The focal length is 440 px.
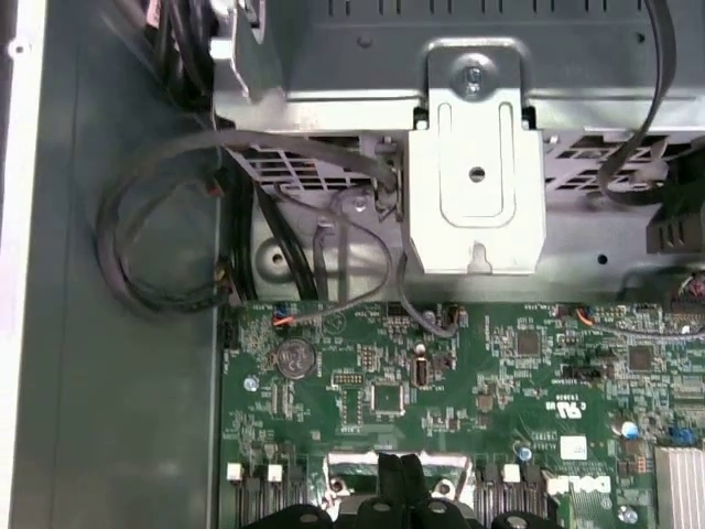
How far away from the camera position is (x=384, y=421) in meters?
0.23

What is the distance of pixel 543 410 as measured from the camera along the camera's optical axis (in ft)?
0.74

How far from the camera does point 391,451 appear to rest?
22.7 cm

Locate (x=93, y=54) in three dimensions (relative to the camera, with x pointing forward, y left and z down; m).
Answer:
(0.123, 0.074, -0.062)

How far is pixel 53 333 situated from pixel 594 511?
254 mm

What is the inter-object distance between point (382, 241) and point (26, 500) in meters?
0.19

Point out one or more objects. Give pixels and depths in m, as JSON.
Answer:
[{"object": "metal bracket", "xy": [476, 177], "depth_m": 0.154}]

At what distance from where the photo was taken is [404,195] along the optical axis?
162 millimetres

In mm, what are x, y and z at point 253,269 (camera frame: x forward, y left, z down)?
(251, 57, 0)

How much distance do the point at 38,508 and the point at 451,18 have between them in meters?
0.19

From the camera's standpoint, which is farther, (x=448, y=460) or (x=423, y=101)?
(x=448, y=460)

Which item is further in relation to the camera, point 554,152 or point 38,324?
point 554,152

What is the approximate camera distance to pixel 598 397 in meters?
0.23

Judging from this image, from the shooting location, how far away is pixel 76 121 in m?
0.12

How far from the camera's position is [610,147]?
0.17 meters

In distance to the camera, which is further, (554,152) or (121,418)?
(554,152)

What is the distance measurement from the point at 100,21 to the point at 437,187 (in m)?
0.12

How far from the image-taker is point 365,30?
0.16 meters
